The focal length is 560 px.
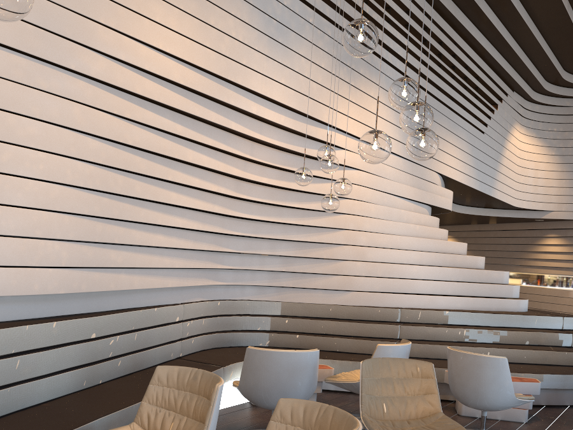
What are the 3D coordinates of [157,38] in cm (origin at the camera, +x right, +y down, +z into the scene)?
(-94, -127, 424)

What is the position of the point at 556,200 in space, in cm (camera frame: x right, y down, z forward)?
(612, -31, 1280)

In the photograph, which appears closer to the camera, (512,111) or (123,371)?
(123,371)

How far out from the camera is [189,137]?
4.69m

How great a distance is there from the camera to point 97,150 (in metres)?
3.91

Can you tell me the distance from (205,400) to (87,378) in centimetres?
143

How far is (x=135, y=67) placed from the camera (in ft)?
13.7

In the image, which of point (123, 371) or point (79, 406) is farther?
point (123, 371)

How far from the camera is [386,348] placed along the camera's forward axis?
4.58m

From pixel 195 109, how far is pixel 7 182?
5.72 feet

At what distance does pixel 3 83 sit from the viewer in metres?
3.31

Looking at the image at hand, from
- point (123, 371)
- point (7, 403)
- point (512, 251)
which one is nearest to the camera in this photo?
point (7, 403)

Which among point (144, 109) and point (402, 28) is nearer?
point (144, 109)

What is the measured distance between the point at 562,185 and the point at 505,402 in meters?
9.81

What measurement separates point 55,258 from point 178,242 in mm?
1453

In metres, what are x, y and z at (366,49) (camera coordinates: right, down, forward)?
(0.37, -0.75, 2.66)

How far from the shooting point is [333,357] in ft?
19.8

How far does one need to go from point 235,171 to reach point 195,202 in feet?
1.83

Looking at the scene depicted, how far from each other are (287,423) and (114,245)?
2.23 metres

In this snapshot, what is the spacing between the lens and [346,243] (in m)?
6.61

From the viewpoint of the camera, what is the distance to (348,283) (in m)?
6.60

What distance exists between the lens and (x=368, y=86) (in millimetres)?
6859

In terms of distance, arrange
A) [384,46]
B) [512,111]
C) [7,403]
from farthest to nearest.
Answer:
[512,111], [384,46], [7,403]
